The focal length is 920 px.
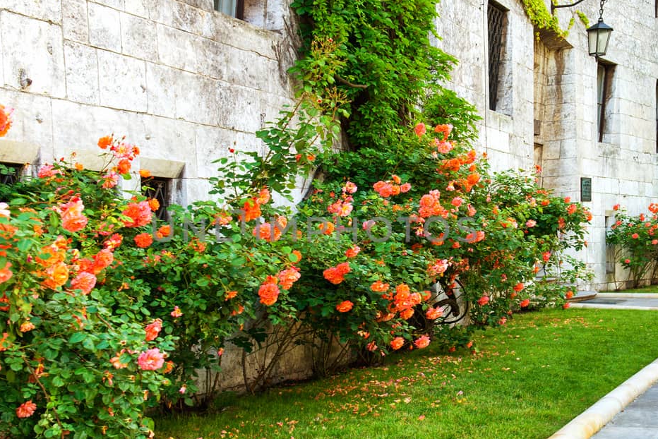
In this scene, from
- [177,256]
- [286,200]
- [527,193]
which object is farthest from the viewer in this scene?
[527,193]

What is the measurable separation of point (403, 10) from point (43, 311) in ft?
20.6

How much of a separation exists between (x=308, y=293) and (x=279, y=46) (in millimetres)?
2546

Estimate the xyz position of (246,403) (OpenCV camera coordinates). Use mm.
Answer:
(-634, 1418, 7093)

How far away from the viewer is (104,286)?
5.11 m

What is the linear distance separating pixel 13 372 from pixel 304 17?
539 cm

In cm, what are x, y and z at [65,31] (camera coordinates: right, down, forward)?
(-178, -127, 619)

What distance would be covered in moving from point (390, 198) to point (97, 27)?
325 cm

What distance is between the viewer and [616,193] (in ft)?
56.4

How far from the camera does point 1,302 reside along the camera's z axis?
3.97 meters

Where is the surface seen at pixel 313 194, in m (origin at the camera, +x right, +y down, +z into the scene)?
(-0.13, -0.22, 8.00)

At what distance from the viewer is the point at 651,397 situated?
749 centimetres

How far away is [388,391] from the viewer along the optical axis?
7.53 meters

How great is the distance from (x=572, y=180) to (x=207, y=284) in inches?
442

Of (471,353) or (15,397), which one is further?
(471,353)

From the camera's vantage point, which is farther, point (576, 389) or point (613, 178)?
point (613, 178)

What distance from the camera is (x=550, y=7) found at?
14.8 metres

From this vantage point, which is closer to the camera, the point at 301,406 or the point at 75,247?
the point at 75,247

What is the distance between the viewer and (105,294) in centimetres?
484

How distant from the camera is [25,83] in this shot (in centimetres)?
585

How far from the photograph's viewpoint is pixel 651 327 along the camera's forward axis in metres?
11.1

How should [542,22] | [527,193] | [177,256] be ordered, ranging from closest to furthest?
[177,256] → [527,193] → [542,22]

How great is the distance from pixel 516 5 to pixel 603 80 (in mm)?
4220
